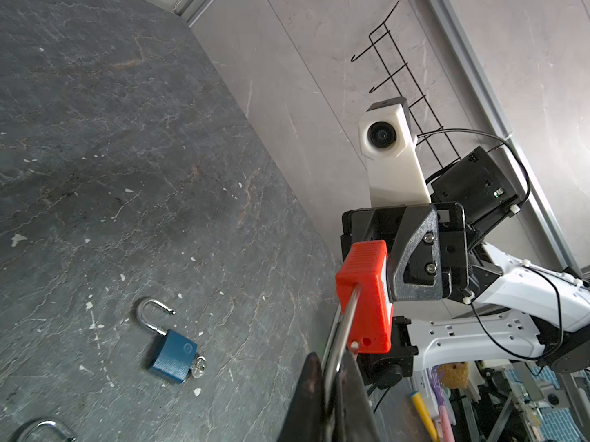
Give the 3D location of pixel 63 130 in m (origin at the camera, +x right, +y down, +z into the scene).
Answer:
(-0.244, -0.091, 0.328)

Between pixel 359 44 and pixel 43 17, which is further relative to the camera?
pixel 359 44

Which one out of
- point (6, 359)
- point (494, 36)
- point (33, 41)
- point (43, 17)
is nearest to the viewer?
point (6, 359)

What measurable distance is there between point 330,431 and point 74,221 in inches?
12.47

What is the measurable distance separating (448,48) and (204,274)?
24.48 inches

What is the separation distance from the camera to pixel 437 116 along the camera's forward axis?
0.579m

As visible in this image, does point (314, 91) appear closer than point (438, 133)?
No

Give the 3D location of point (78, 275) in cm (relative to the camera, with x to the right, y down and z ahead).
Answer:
(-19.1, 4.6, 27.6)

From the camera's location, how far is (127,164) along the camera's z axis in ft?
1.213

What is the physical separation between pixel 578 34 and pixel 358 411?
2.492ft

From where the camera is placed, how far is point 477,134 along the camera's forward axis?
0.524m

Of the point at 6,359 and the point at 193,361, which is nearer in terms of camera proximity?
the point at 6,359

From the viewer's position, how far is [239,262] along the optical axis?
1.447 feet

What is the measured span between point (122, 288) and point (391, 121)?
0.957 ft

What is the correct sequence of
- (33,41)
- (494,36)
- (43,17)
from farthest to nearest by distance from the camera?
(494,36), (43,17), (33,41)

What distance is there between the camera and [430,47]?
1.795 ft

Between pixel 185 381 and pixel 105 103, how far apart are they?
0.333m

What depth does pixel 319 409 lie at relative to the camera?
0.241ft

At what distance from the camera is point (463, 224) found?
196mm

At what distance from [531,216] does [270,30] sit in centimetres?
74.0

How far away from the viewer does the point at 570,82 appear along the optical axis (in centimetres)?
47.6

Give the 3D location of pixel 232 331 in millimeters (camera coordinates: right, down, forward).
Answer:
(-77, 134, 373)

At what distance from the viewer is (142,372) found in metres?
0.279
